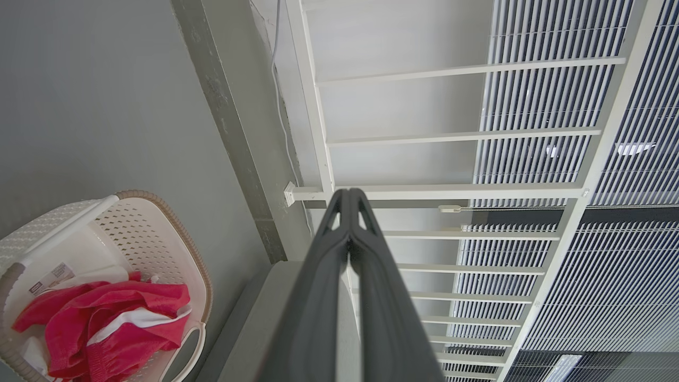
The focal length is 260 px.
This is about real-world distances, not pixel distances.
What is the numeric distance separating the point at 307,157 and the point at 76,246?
0.814 meters

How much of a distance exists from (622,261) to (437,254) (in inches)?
27.41

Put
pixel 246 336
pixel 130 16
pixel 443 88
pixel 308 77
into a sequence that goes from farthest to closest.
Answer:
pixel 443 88 > pixel 308 77 > pixel 246 336 > pixel 130 16

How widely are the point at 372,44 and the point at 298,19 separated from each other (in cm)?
30.0

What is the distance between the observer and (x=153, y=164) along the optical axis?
0.515 m

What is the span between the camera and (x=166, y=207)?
1.251ft

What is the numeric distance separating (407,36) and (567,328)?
1.497m

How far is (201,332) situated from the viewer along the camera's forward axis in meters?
0.438

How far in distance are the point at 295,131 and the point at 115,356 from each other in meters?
0.872

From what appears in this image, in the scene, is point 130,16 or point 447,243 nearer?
point 130,16

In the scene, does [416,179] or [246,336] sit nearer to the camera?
[246,336]

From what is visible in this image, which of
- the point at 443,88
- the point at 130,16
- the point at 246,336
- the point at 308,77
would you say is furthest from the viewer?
the point at 443,88

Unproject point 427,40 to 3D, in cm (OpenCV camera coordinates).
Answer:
(28.3, -45.8, 82.8)

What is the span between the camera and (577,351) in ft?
4.168

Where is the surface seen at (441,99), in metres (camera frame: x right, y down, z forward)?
(0.356, -0.289, 0.900)

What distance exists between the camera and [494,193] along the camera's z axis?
78.7 centimetres

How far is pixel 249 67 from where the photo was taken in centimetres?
74.2

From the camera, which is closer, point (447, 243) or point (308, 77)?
point (308, 77)

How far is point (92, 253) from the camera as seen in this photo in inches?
15.67

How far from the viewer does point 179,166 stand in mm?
579

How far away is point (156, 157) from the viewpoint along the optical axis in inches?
20.56

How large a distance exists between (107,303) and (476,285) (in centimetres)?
120.8

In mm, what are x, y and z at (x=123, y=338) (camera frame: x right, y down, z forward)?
(-292, 212, 334)
